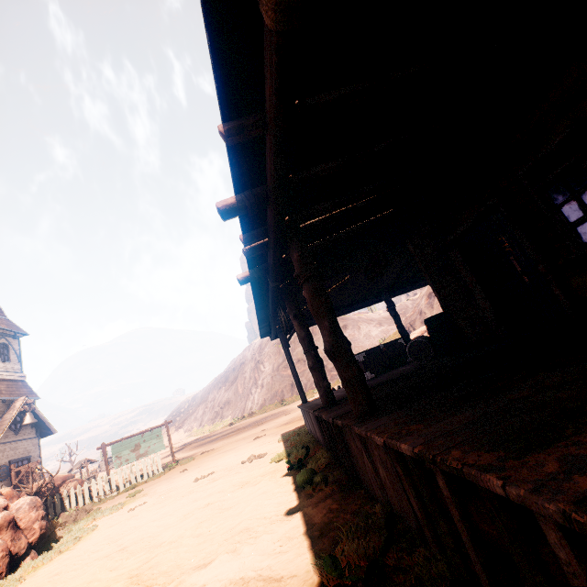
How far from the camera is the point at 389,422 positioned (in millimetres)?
2812

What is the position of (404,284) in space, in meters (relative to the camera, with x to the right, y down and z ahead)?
(4.45, -0.35, 11.82)

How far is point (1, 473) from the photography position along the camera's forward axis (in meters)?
18.8

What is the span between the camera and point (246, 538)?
3887 mm

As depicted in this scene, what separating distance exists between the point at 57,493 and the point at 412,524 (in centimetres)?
1626

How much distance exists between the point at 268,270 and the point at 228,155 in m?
2.55

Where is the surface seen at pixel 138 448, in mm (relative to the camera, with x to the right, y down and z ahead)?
(-8007, 8007, 15117)

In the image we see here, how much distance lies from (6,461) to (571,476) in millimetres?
29184

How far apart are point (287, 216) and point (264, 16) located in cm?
249

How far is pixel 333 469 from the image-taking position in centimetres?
529

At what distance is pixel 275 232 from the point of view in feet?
12.0

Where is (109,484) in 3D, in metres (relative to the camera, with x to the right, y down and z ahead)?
(-8.80, 9.15, 14.05)

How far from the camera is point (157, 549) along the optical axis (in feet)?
15.5

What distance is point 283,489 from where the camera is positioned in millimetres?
5238

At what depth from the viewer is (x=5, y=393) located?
2095 cm

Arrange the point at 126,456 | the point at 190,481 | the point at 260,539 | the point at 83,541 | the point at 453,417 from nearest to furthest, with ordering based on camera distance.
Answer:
1. the point at 453,417
2. the point at 260,539
3. the point at 83,541
4. the point at 190,481
5. the point at 126,456

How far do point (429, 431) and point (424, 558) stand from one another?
1.05 m

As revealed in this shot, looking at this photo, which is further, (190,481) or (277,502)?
(190,481)

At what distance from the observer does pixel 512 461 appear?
125cm

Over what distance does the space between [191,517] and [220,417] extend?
5041cm

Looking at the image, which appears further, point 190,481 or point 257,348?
point 257,348

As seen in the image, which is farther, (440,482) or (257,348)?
(257,348)

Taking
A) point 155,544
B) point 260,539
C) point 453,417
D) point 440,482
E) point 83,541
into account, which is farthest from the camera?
point 83,541
